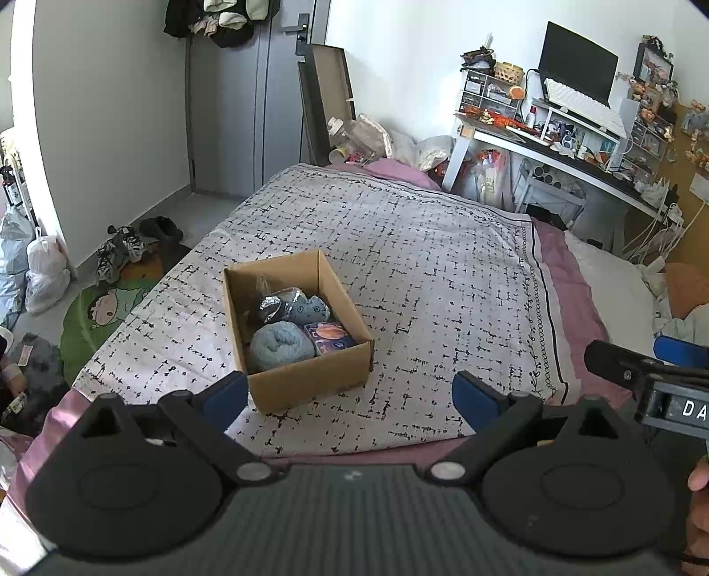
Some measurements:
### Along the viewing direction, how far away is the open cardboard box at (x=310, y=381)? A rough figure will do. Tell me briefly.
37 cm, roughly.

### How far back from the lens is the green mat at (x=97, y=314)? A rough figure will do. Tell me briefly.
It's roughly 99 cm from the lens.

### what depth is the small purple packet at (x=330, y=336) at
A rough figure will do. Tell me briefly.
It's 42 cm away.

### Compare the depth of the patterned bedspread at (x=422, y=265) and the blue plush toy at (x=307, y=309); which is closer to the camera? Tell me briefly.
That would be the blue plush toy.

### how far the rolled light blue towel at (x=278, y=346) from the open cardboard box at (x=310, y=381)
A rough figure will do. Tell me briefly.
Best guess: 7 cm.

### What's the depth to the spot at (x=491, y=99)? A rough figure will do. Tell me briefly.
Roughly 103 cm.

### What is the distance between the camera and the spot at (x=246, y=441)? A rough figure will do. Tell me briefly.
That's 35 cm.

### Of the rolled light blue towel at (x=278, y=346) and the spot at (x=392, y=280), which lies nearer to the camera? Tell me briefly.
The rolled light blue towel at (x=278, y=346) is in front.

